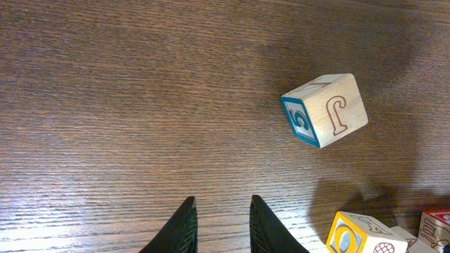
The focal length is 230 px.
- How far back from the lens is the pale pineapple-marked cube located at (415,242)? Give it in inches.
- In this image, the depth of the pale pineapple-marked cube located at (415,242) is roughly 6.3 in.
- State whether the pale pineapple-marked cube located at (415,242) appears left or right of the gripper.
- With respect to the fingers, the pale pineapple-marked cube located at (415,242) is located on the right.
- For pointing straight at the pale pineapple-marked cube located at (415,242), is the needed shift up or down in the camera frame?
- In the camera picture, the jaws need to travel toward the pale pineapple-marked cube located at (415,242) by going down.
